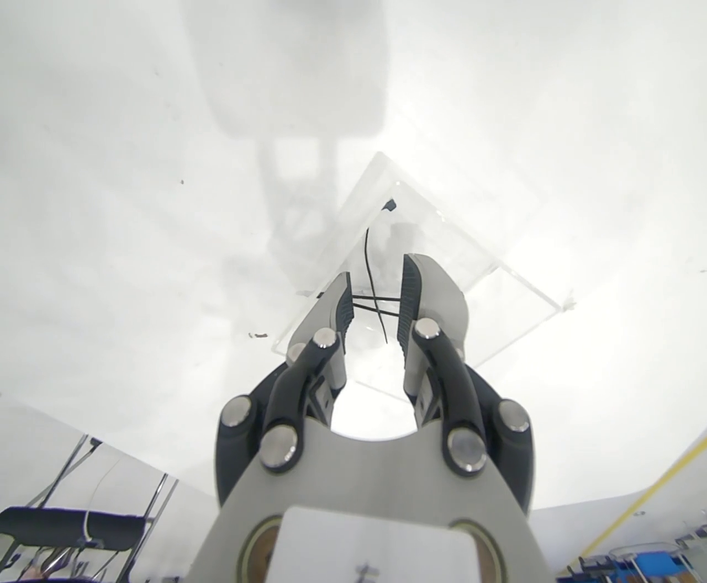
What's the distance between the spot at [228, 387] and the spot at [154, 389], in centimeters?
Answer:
5.5 centimeters
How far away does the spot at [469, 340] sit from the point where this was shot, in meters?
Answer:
0.178 meters
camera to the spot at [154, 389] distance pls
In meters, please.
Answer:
0.194 meters
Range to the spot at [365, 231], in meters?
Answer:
0.129 meters
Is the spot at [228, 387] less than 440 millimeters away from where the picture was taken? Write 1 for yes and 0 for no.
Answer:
1
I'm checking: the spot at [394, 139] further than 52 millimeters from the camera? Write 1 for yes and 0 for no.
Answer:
1
